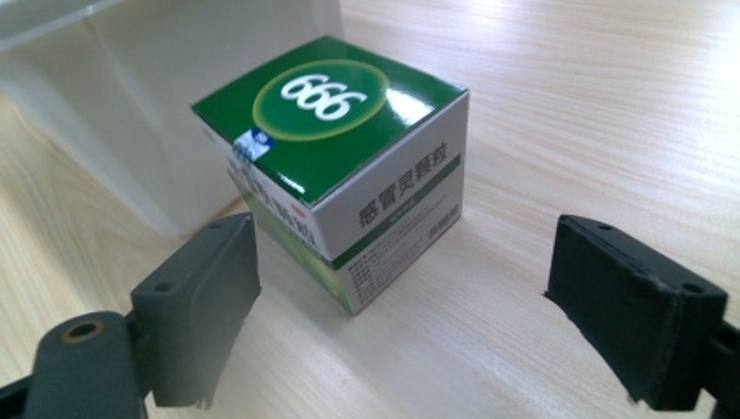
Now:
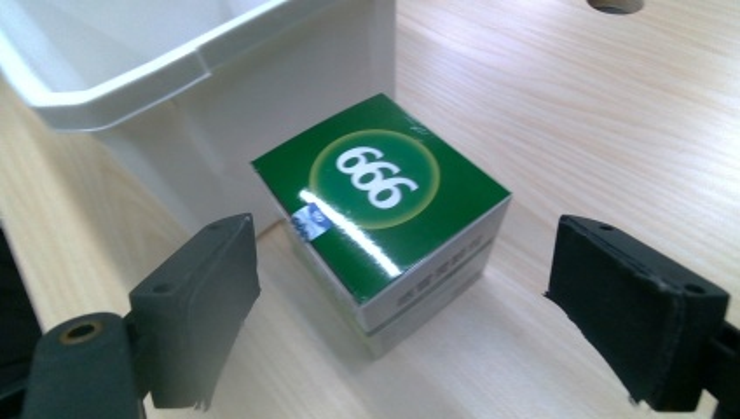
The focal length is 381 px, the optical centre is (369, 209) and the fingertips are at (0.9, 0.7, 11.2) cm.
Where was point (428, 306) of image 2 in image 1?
[402, 241]
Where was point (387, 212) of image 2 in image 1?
[335, 122]
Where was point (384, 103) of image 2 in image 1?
[329, 41]
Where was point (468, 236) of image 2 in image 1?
[429, 136]
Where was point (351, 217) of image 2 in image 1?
[297, 132]
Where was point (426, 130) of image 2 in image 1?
[372, 54]
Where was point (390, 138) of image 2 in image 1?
[335, 65]
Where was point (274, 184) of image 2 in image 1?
[216, 121]
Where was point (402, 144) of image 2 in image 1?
[348, 66]
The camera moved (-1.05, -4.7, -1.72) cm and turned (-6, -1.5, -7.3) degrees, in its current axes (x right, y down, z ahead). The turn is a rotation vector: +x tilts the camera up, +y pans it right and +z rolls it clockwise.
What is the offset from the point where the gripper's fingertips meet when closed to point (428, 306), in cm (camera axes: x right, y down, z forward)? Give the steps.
Same point in image 1: (402, 241)
Lens distortion: small
With the camera's turn undone = (402, 241) rotated by (6, 1.5, 7.3) degrees = (410, 206)
Parallax in y = 206 - 306 = -100 px
Pixels from centre = 206 - 209 = -3 px
Depth = (focal length × move down - pixels from centre × move ahead) / parallax = (381 × (-4.7) - (-3) × (-1.72)) / (-100) = (-1790.7 - 5.16) / (-100) = -1795.86 / (-100) = 18.0 cm
Right of the camera = (x - centre x) × depth / focal length = (428 - 369) × 18.0 / 381 = 2.8 cm
Down from the camera = (y - centre y) × depth / focal length = (306 - 209) × 18.0 / 381 = 4.6 cm
Offset = (right, down, depth) - fingertips = (2.8, 4.6, 18.0) - (0.9, 0.7, 11.2) = (1.9, 3.9, 6.8) cm
Between the fingers? no
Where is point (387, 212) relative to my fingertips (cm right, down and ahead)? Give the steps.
Same point in image 1: (335, 122)
Lens distortion: small
With the camera's turn undone = (335, 122) rotated by (6, 1.5, 7.3) degrees = (358, 76)
Parallax in y = 76 - 212 = -136 px
Pixels from centre = 76 - 209 = -133 px
Depth = (focal length × move down - pixels from centre × move ahead) / parallax = (381 × (-4.7) - (-133) × (-1.72)) / (-136) = (-1790.7 - 228.76) / (-136) = -2019.46 / (-136) = 14.8 cm
Right of the camera = (x - centre x) × depth / focal length = (387 - 369) × 14.8 / 381 = 0.7 cm
Down from the camera = (y - centre y) × depth / focal length = (212 - 209) × 14.8 / 381 = 0.1 cm
Offset = (right, down, depth) - fingertips = (0.7, 0.1, 14.8) - (0.9, 0.7, 11.2) = (-0.2, -0.6, 3.6) cm
Between the fingers? no
